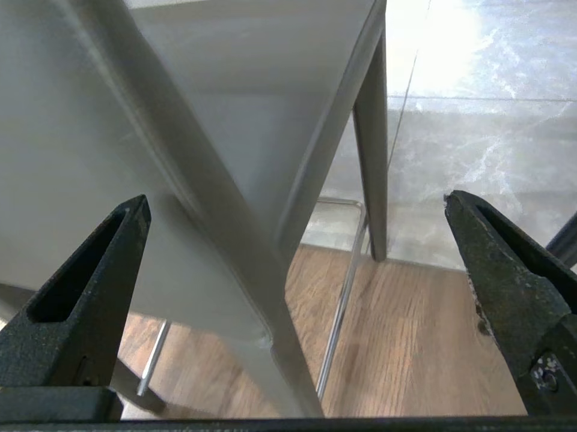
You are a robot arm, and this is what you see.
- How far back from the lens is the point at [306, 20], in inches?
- The camera is 15.6 inches from the point at [306, 20].
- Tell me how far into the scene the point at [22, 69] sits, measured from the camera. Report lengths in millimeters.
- Estimated at 106 millimeters.
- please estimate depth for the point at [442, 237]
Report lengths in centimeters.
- Approximately 86.3 centimeters.
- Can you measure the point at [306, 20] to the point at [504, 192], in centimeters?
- Close to 72.0 centimeters.
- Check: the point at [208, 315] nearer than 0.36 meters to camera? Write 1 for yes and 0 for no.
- 1
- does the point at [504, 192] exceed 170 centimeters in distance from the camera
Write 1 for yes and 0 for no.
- 0
